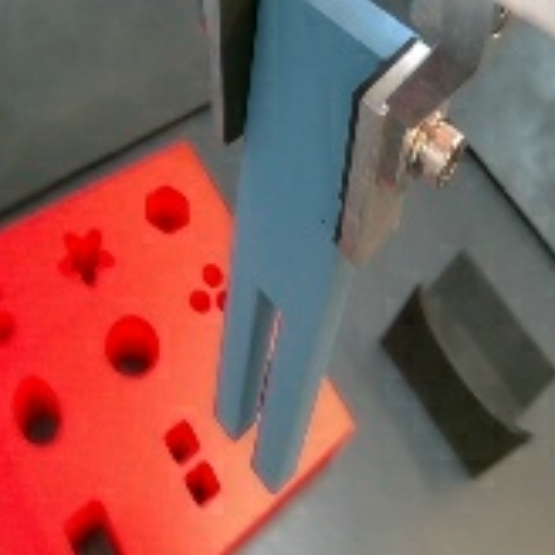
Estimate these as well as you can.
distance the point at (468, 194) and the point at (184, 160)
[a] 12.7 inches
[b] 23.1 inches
[a] 12.7 inches

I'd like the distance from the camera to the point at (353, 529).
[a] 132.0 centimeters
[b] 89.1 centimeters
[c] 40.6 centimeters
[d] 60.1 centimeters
[c] 40.6 centimeters

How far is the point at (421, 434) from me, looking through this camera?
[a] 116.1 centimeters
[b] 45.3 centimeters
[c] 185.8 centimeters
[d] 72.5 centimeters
[b] 45.3 centimeters

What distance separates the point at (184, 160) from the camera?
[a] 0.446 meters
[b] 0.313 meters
[a] 0.446 meters

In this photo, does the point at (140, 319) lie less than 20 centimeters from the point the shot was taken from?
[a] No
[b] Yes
[a] No

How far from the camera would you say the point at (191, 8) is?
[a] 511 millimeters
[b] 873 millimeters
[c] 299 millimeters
[a] 511 millimeters

